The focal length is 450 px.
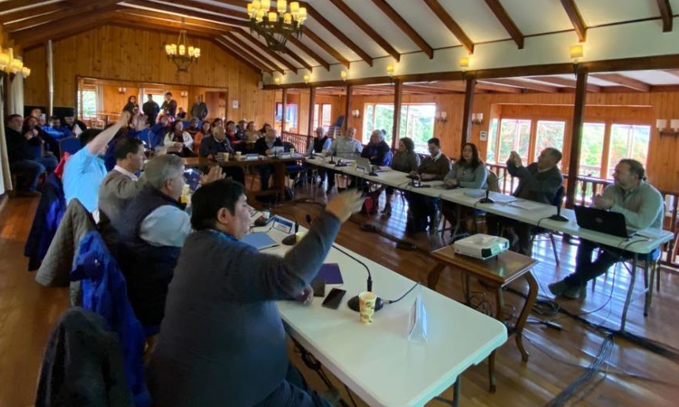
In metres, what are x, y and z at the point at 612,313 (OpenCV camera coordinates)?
(1.99, 0.81, 3.27)

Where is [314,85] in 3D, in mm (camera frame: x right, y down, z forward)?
(-614, -2947, 11110)

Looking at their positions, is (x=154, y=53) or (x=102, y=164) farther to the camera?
(x=154, y=53)

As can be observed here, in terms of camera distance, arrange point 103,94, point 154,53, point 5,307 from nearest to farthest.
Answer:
point 5,307 → point 154,53 → point 103,94

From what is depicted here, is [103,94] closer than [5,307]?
No

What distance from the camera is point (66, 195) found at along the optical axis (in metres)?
3.15

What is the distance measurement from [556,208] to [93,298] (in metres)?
3.75

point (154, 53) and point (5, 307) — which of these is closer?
point (5, 307)

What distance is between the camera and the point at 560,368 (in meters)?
2.56

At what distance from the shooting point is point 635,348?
111 inches

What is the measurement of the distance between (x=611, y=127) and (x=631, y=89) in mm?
1267

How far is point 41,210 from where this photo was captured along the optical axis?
3.00 metres

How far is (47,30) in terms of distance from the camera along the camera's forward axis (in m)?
8.58

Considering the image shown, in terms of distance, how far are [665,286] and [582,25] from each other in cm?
328

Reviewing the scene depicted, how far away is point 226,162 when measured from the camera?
5.88m

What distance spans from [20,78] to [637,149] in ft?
42.6

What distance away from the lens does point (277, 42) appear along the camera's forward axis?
586cm

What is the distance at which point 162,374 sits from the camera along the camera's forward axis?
49.3 inches

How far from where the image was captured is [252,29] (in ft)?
20.0

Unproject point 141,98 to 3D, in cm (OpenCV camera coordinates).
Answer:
(-612, -323, 1368)

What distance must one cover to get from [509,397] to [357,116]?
14.5 meters

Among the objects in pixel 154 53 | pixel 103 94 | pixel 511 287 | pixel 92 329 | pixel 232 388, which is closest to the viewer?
pixel 92 329

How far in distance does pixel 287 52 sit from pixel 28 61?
5.96 metres
